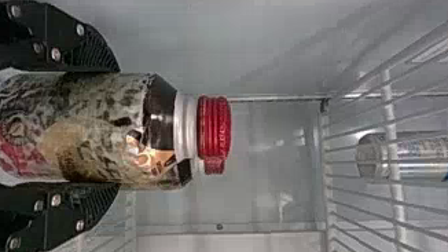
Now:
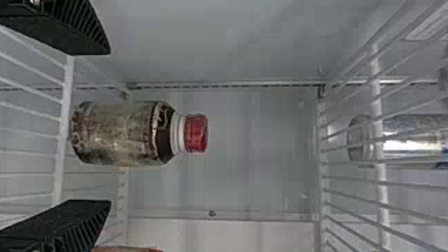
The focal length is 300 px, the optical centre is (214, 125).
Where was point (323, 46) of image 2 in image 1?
[334, 67]
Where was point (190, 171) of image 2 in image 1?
[197, 186]
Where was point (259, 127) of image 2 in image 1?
[263, 140]
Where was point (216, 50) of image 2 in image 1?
[230, 72]
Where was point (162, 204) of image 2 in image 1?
[170, 220]
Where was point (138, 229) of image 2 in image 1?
[148, 246]
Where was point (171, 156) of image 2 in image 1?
[189, 179]
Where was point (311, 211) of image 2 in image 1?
[316, 219]
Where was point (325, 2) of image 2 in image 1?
[346, 34]
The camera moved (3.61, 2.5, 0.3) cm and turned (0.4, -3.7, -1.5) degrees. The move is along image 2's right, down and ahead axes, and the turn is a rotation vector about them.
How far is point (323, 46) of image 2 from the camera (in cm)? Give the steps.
Match in image 1: (334, 67)
Lens distortion: small
With the camera's turn undone = (334, 67) rotated by (-0.4, 3.7, 1.5) degrees = (358, 71)
Parallax in x = 358 - 323 = 35 px
Pixels from centre = 358 - 214 = 144 px
Depth = (focal length * move right - pixels from centre * move ahead) / parallax = (300 * 3.61 - 144 * 0.3) / 35 = (1083 - 43.2) / 35 = 1039.8 / 35 = 29.7 cm
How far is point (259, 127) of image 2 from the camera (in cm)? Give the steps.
Match in image 1: (263, 140)
Lens distortion: small
With the camera's turn undone = (263, 140) rotated by (-0.4, 3.7, 1.5) degrees = (283, 144)
Parallax in x = 283 - 259 = 24 px
Pixels from centre = 283 - 214 = 69 px
Depth = (focal length * move right - pixels from centre * move ahead) / parallax = (300 * 3.61 - 69 * 0.3) / 24 = (1083 - 20.7) / 24 = 1062.3 / 24 = 44.3 cm
